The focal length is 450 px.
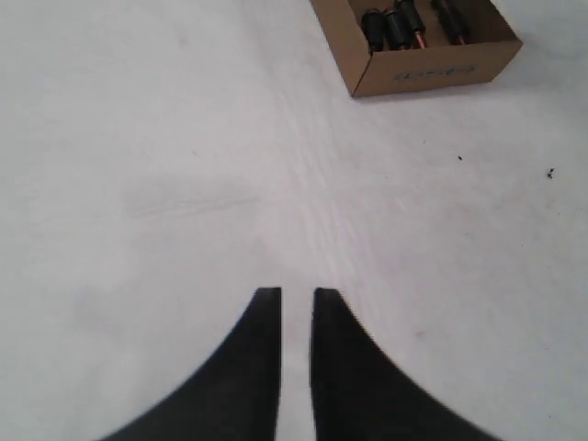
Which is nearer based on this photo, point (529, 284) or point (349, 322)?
point (349, 322)

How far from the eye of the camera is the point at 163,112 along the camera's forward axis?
39.7 cm

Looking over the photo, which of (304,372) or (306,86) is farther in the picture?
(306,86)

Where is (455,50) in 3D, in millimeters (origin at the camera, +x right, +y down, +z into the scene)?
(141, -133, 401)

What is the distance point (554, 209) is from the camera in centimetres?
41.7

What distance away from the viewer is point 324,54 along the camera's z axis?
472mm

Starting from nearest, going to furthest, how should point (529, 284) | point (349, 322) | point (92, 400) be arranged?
1. point (349, 322)
2. point (92, 400)
3. point (529, 284)

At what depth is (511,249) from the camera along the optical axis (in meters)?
0.39

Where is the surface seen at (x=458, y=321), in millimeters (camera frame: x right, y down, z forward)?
(123, 90, 343)

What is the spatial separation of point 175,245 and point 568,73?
0.48 metres

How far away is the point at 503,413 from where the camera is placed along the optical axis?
1.021 feet

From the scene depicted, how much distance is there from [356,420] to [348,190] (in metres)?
0.33

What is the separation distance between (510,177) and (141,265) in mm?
335

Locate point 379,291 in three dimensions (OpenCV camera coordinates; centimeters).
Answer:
(6.4, 6.9, 34.4)

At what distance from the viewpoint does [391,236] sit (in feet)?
1.22

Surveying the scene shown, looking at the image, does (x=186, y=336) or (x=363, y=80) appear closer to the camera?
(x=186, y=336)

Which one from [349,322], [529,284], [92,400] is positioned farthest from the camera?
[529,284]

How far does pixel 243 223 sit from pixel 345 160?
0.11 metres

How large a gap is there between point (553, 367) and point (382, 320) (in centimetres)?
13.0

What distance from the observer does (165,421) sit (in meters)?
0.06

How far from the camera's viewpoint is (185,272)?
12.83 inches

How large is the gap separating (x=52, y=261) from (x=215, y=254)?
109 mm

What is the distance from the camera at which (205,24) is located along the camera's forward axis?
463 millimetres
